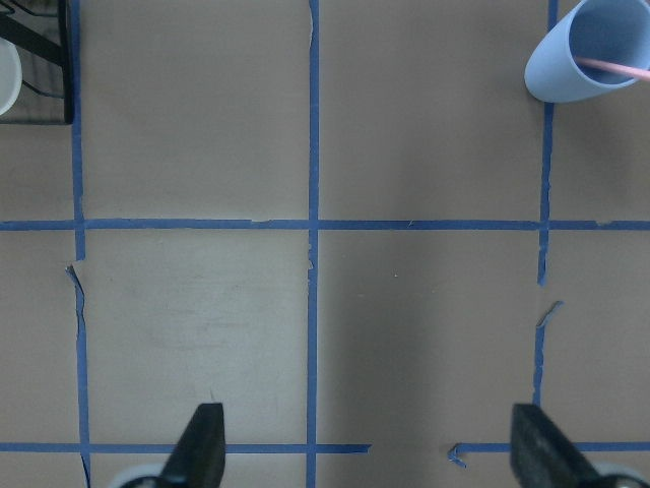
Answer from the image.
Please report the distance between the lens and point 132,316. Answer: 49.6 cm
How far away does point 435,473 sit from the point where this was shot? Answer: 51.9 cm
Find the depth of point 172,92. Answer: 47.2 cm
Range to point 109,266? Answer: 49.0 cm
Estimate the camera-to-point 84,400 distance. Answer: 50.5 cm
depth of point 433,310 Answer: 50.0 cm
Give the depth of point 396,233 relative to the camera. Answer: 49.1 cm
